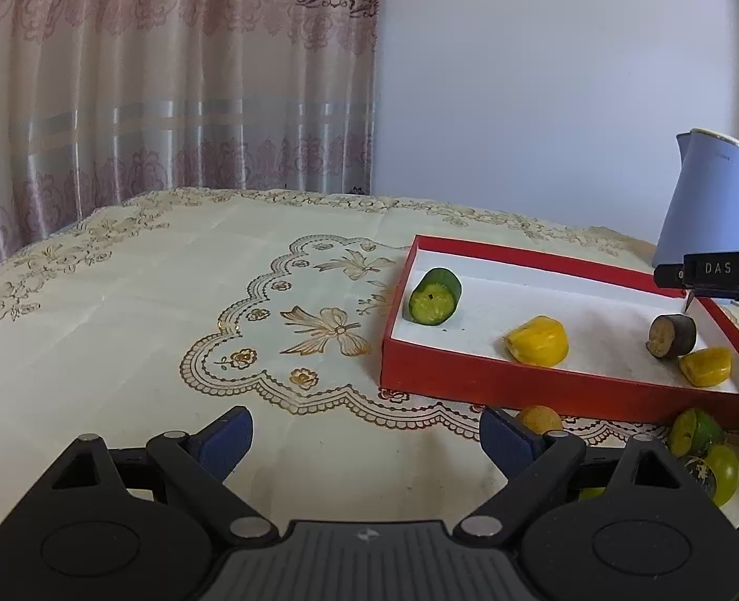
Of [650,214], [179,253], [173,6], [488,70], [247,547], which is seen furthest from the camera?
[488,70]

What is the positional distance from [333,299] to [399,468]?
0.555 ft

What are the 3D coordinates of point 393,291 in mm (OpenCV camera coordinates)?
(20, -8, 330)

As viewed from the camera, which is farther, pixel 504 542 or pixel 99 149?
pixel 99 149

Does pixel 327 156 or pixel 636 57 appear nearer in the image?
pixel 636 57

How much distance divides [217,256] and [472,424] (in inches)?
11.75

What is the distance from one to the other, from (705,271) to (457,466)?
0.189 metres

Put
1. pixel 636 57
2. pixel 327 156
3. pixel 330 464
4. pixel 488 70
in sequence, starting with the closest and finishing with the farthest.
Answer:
pixel 330 464 → pixel 636 57 → pixel 488 70 → pixel 327 156

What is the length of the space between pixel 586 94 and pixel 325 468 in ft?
3.835

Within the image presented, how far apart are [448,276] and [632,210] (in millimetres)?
1002

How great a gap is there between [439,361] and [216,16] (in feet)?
3.267

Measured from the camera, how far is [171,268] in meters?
0.350

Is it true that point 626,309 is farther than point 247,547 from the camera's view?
Yes

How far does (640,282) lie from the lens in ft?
1.090

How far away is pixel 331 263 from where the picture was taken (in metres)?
0.376

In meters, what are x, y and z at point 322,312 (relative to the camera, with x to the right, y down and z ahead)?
(-0.035, 0.009, 0.293)

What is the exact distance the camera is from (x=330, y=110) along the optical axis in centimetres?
115.4

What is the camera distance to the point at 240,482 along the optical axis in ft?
0.505

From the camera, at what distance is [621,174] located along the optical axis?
926mm

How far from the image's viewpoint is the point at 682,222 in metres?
0.410

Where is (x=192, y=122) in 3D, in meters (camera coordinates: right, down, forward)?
(-0.424, -0.433, 0.815)

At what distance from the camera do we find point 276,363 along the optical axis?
9.21 inches

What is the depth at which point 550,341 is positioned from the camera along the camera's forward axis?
230 millimetres
